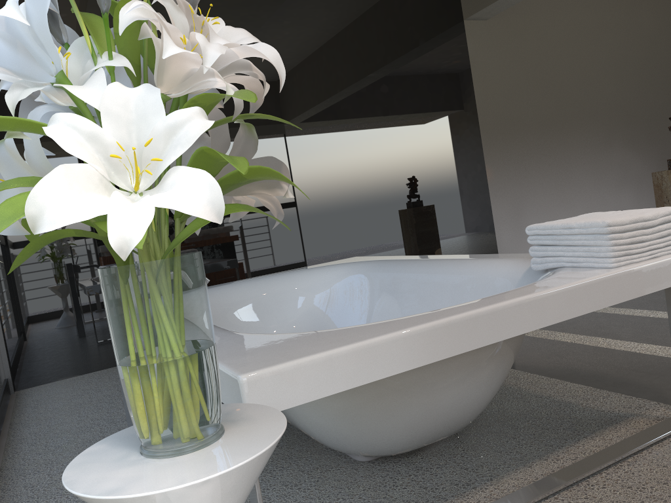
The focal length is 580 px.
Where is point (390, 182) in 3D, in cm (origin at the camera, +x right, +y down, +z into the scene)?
(46, -53, 486)

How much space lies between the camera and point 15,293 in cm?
362

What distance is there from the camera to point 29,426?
9.09 feet

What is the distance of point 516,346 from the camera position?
1.67m

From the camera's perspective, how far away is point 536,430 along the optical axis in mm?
1804

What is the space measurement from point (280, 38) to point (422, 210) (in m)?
1.82

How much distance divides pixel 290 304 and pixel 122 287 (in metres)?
2.21

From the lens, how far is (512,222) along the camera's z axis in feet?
17.9

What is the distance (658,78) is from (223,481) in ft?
23.6

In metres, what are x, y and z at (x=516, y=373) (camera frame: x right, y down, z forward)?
(0.74, 0.53, 2.38)

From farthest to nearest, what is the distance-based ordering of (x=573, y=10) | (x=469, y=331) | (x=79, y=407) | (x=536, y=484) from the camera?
1. (x=573, y=10)
2. (x=79, y=407)
3. (x=536, y=484)
4. (x=469, y=331)

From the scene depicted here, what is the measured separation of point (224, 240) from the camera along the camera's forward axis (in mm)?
4220

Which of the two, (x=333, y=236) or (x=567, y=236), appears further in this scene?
(x=333, y=236)

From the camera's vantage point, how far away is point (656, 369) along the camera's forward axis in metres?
2.17

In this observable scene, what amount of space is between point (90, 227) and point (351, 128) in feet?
6.99

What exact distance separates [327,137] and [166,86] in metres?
3.96

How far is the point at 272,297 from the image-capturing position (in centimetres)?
292

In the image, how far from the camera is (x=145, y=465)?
0.76 meters

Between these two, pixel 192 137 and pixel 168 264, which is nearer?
pixel 192 137

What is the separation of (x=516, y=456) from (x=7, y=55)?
1.57 metres

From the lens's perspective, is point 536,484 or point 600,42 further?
point 600,42

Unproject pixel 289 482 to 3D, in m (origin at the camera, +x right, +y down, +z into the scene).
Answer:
(-0.14, 0.70, 1.72)

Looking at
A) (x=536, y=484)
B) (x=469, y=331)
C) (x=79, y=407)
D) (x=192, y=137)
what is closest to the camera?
(x=192, y=137)
